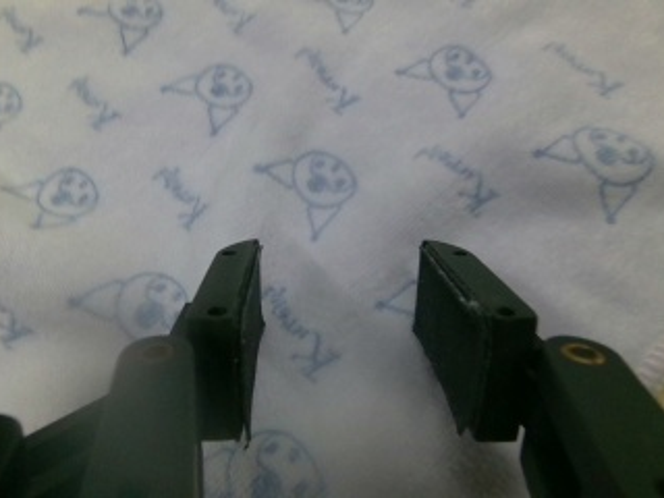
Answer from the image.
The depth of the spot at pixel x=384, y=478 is 10 cm.
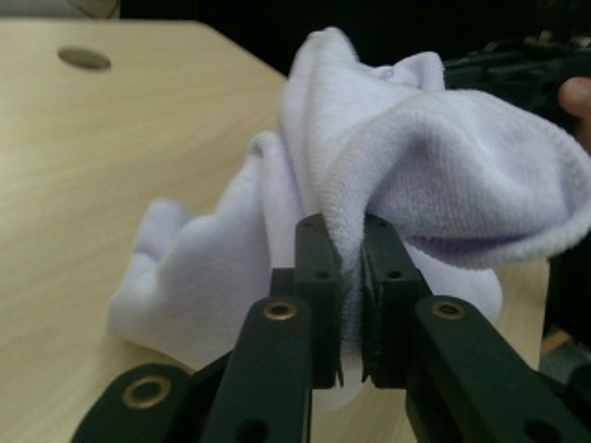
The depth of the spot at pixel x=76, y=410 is 18 cm.
